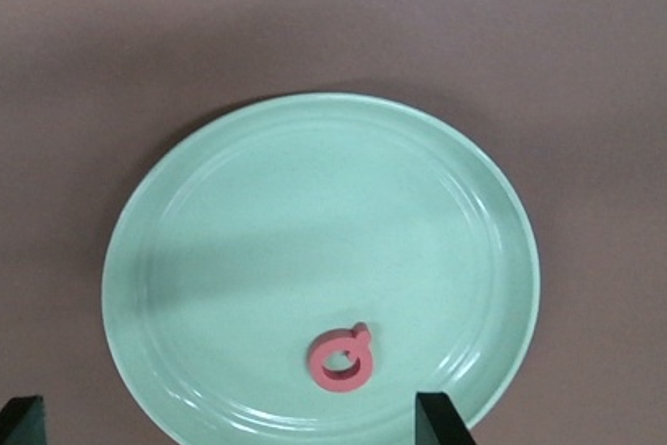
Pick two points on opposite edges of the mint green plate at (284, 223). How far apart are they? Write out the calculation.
Real size: about 20.0 cm
Opposite edges: (101, 290), (539, 290)
Size in pixels = 539 - 101 = 438 px
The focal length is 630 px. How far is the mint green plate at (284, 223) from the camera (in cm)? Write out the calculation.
Depth = focal length * real size / size in pixels = 630 * 20.0 / 438 = 28.8 cm
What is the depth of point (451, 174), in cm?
28.2
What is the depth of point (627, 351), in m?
0.319
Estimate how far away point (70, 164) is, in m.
0.289
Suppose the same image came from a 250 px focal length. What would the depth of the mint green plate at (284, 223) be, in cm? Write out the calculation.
Depth = focal length * real size / size in pixels = 250 * 20.0 / 438 = 11.4 cm
